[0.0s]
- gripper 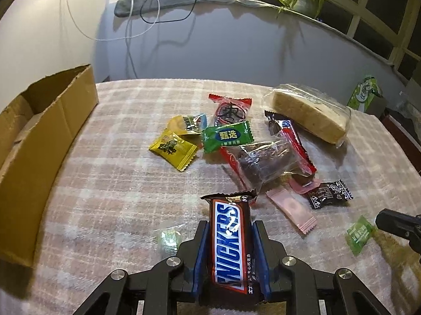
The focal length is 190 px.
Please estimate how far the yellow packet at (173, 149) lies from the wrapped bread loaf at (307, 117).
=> 16.5 centimetres
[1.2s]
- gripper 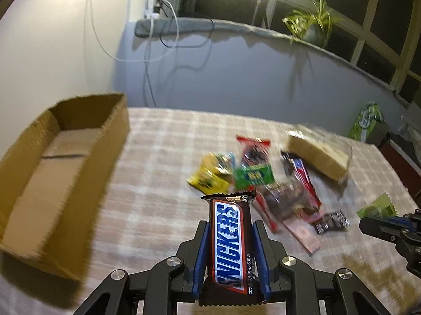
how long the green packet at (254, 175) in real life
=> Looks like 4.7 centimetres.
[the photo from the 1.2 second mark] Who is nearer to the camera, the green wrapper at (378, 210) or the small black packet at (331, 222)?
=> The green wrapper is the nearer one.
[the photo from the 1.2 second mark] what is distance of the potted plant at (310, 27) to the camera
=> Estimated at 51.3 centimetres.
